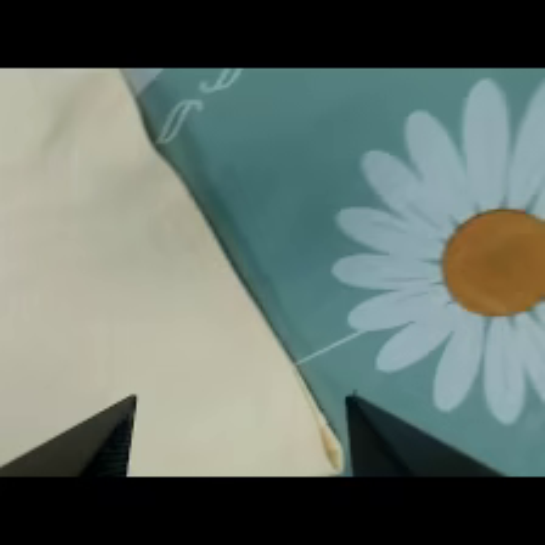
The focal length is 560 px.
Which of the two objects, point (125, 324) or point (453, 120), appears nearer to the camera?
point (453, 120)

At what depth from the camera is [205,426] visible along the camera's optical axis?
30.3 centimetres

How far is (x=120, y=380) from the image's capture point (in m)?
0.32

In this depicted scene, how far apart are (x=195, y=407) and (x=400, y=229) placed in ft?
0.48

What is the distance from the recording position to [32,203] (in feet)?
1.01

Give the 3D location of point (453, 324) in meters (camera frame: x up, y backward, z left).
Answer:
(-0.009, -0.226, -0.088)

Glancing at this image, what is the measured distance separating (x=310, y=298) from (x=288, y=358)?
3.4 cm

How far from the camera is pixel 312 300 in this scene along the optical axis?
25.2 centimetres

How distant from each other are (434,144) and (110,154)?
152 millimetres

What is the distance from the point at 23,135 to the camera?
0.965 ft

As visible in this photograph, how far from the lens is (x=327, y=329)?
0.831 ft

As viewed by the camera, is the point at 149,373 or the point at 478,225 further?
the point at 149,373

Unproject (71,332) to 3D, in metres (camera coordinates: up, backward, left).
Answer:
(-0.017, -0.325, 0.096)

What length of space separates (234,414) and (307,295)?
8.1 centimetres

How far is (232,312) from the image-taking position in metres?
0.27

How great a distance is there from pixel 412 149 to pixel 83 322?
201 mm

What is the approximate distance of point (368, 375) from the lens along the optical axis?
9.87 inches

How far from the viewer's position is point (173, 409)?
309mm

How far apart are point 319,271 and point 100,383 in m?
0.15

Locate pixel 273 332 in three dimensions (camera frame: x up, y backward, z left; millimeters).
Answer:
(-14, -268, -18)
